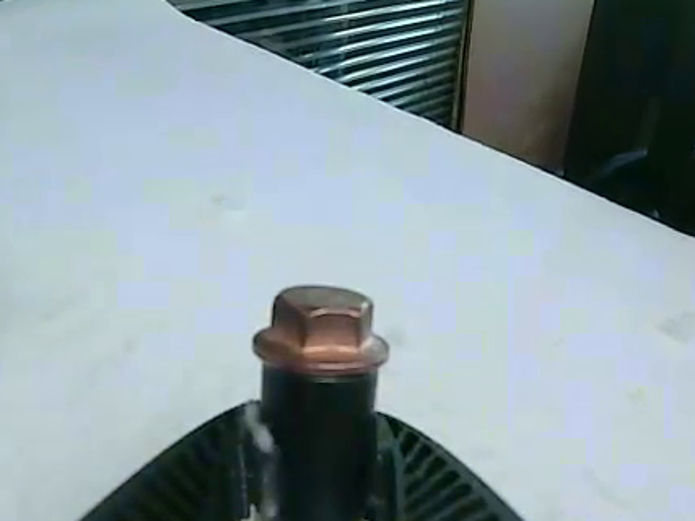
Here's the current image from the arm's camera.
the spot at pixel (284, 111) depth estimate: 531 millimetres
deeper object, the copper hex-head bolt @ (321, 329) vs the spot at pixel (214, 342): the spot at pixel (214, 342)
the short black cylindrical sleeve @ (318, 463) depth (from camera): 114 millimetres
point-to-point distance the short black cylindrical sleeve @ (318, 463)–the copper hex-head bolt @ (321, 329): 22 millimetres
camera depth of the spot at pixel (109, 165): 435 millimetres
